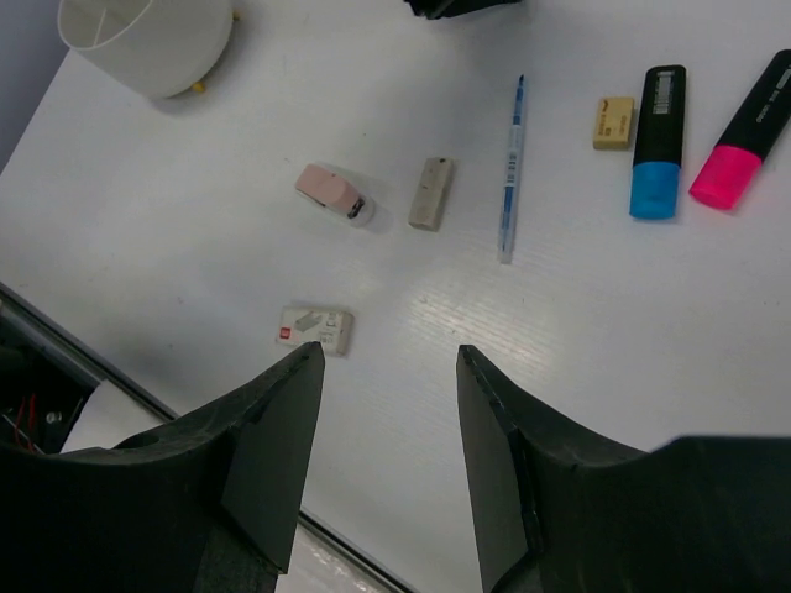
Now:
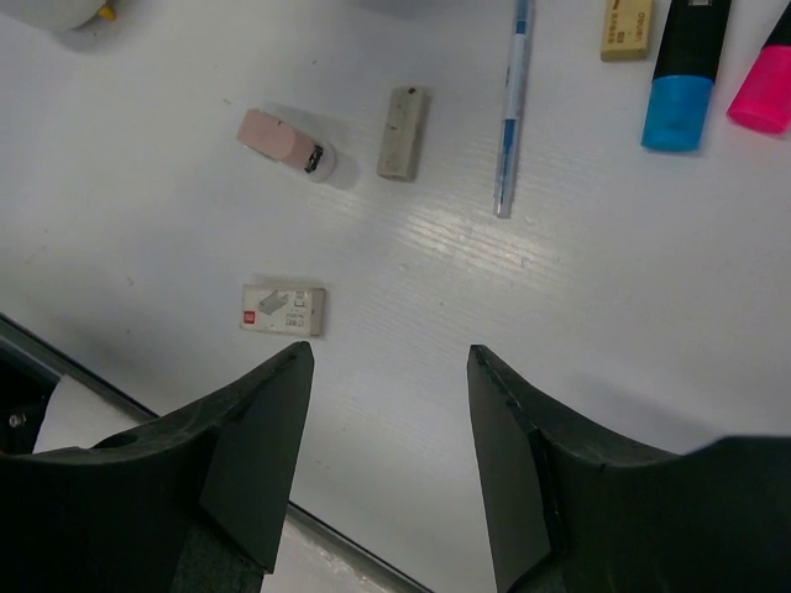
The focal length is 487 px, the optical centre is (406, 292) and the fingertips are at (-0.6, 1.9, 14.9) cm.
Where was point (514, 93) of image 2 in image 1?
[511, 167]
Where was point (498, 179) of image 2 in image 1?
[500, 232]
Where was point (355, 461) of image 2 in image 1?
[365, 468]
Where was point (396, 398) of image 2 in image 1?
[406, 412]
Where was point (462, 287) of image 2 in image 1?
[471, 319]
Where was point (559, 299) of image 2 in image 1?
[552, 332]
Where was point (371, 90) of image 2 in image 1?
[409, 158]
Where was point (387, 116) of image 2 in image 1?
[420, 178]
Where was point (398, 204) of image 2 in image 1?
[423, 249]
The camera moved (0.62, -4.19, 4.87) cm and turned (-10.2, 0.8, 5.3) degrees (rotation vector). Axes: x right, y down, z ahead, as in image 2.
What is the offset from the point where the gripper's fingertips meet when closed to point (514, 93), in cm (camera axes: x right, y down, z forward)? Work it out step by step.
Match in image 1: (511, 167)
Lens distortion: small
Without the rotation = (511, 167) rotated by (10.2, -0.8, -5.3) degrees = (494, 60)
Parallax in y = 60 - 93 = -33 px
Pixels from centre = 60 - 292 = -232 px
Depth = (focal length · move down - pixels from centre · move ahead) / parallax = (487 · (-4.19) - (-232) · 4.87) / (-33) = (-2040.53 - (-1129.84)) / (-33) = -910.69 / (-33) = 27.6 cm
Right of the camera = (x - centre x) · depth / focal length = (514 - 406) · 27.6 / 487 = 6.1 cm
Down from the camera = (y - centre y) · depth / focal length = (93 - 292) · 27.6 / 487 = -11.3 cm
From the fingertips = (right, down, depth) - fingertips = (6.1, -11.3, 27.6) - (-0.6, 1.9, 14.9) = (6.7, -13.2, 12.7) cm
If I closed now, would that point be between the fingertips? no
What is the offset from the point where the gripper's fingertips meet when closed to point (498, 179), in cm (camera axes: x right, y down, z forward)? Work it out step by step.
Match in image 1: (500, 232)
Lens distortion: small
Without the rotation = (500, 232) rotated by (10.2, -0.8, -5.3) degrees = (486, 133)
Parallax in y = 133 - 179 = -46 px
Pixels from centre = 133 - 292 = -159 px
Depth = (focal length · move down - pixels from centre · move ahead) / parallax = (487 · (-4.19) - (-159) · 4.87) / (-46) = (-2040.53 - (-774.33)) / (-46) = -1266.2 / (-46) = 27.5 cm
Right of the camera = (x - centre x) · depth / focal length = (498 - 406) · 27.5 / 487 = 5.2 cm
Down from the camera = (y - centre y) · depth / focal length = (179 - 292) · 27.5 / 487 = -6.4 cm
From the fingertips = (right, down, depth) - fingertips = (5.2, -6.4, 27.5) - (-0.6, 1.9, 14.9) = (5.8, -8.3, 12.6) cm
If I closed now, would that point be between the fingertips? no
